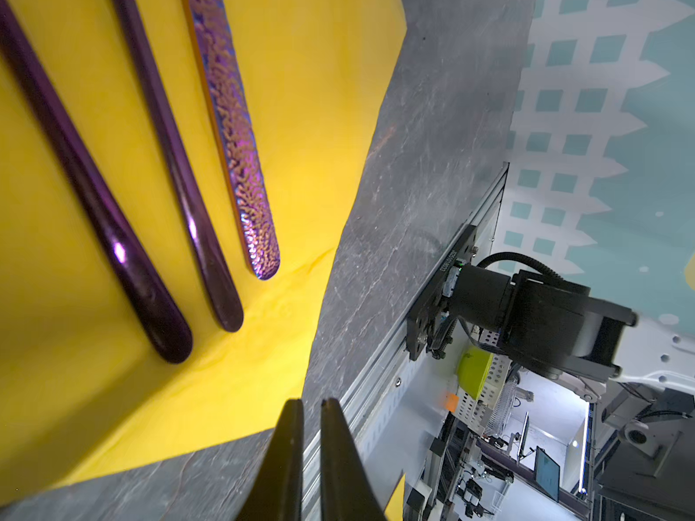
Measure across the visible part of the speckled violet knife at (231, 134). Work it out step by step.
True size: about 1.2 cm
Opposite edges: (217, 138), (252, 130)
Apparent size = sqrt((252 - 217)^2 + (138 - 130)^2) = 36 px
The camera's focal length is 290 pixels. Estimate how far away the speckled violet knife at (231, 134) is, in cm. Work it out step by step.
Distance = focal length * true size / apparent size = 290 * 1.2 / 36 = 9.7 cm
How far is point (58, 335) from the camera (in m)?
0.072
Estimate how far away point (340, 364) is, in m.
0.201
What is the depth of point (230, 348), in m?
0.117
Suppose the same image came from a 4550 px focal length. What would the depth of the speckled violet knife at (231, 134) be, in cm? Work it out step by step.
Distance = focal length * true size / apparent size = 4550 * 1.2 / 36 = 151.7 cm
